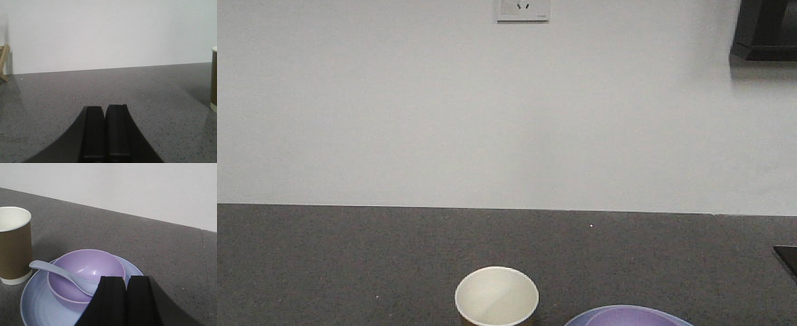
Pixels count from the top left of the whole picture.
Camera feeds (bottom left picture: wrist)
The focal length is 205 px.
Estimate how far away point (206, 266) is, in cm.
51.0
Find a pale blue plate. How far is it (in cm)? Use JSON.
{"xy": [39, 309], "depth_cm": 34.2}
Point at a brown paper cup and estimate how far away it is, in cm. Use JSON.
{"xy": [11, 245], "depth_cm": 34.8}
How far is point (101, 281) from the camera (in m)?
0.11
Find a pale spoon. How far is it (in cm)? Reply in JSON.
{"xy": [62, 275], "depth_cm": 35.2}
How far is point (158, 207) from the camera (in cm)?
67.6
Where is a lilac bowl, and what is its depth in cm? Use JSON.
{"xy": [85, 273], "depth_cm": 41.0}
